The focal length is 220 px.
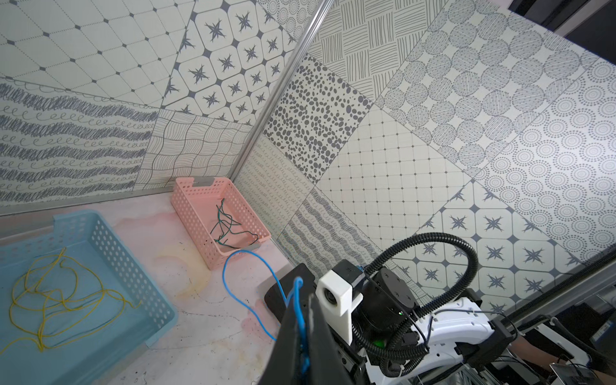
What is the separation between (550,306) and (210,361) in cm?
83.7

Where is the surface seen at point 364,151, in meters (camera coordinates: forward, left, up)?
(0.736, -0.206, 0.113)

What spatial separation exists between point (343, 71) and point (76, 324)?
0.88 meters

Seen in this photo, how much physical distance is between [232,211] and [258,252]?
0.18 metres

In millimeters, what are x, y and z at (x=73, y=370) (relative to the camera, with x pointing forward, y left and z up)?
(342, 365, -272)

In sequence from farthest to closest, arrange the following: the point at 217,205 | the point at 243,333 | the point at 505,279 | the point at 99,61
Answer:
the point at 217,205 → the point at 505,279 → the point at 243,333 → the point at 99,61

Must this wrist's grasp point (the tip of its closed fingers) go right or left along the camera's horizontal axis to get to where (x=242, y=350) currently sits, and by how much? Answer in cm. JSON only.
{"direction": "left", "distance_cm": 14.5}

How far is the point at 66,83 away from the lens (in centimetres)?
40.3

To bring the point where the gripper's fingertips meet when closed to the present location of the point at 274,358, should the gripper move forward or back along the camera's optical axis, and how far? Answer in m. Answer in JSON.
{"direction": "back", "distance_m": 0.030}

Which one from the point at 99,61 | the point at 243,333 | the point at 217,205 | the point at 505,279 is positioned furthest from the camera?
the point at 217,205

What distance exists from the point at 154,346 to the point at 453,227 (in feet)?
2.60

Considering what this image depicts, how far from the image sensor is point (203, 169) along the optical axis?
0.84m

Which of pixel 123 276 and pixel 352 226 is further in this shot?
pixel 352 226

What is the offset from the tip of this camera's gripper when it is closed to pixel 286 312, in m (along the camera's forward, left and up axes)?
(-0.010, 0.007, 0.004)

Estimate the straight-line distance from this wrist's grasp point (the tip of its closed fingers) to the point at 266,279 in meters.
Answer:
0.66

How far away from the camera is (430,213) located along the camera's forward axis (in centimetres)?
66.9

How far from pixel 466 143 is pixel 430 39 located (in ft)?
0.97

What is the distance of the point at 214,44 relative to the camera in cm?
56.3

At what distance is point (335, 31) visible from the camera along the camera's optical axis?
0.74 m

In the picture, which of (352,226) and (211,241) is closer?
(211,241)

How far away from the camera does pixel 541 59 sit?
0.52m

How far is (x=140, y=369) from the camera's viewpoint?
0.39m

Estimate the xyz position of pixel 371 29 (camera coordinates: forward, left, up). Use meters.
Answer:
(0.688, -0.216, 0.469)

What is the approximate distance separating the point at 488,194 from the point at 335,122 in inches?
19.51

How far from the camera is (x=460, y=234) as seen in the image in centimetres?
64.1

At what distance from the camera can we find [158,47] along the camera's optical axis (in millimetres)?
476

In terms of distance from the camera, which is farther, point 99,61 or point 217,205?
point 217,205
